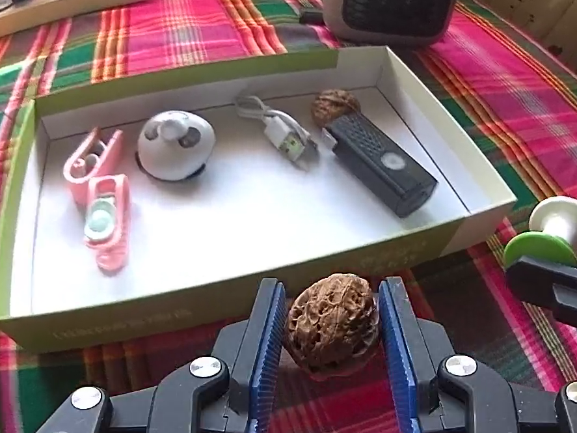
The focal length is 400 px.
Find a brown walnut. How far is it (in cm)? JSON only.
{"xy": [332, 323], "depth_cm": 9.8}
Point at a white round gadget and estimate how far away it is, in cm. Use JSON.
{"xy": [176, 144], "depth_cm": 20.0}
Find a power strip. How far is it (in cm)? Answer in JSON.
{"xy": [52, 2], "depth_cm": 31.0}
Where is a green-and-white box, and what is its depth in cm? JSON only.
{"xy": [173, 315], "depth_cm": 14.2}
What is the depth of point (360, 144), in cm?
21.3
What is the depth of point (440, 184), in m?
0.231
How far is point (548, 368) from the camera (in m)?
0.163
